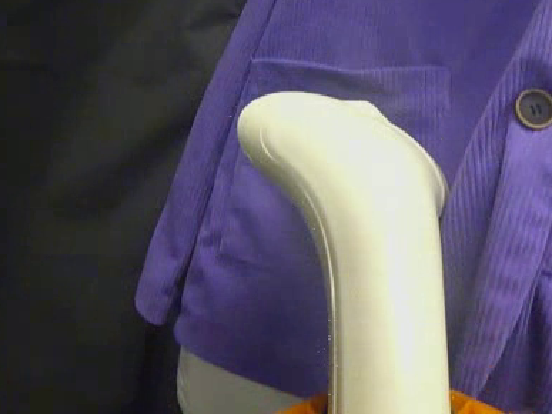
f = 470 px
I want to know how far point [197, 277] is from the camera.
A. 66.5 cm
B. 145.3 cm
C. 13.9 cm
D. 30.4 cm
D
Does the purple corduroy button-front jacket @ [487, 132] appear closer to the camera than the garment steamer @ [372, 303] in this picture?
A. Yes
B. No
B
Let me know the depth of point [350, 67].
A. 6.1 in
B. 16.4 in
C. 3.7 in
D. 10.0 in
D
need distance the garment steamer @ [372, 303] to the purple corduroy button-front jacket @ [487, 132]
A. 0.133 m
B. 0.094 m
A
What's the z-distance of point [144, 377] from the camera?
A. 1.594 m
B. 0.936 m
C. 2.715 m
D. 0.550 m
B
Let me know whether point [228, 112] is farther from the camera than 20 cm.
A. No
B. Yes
B
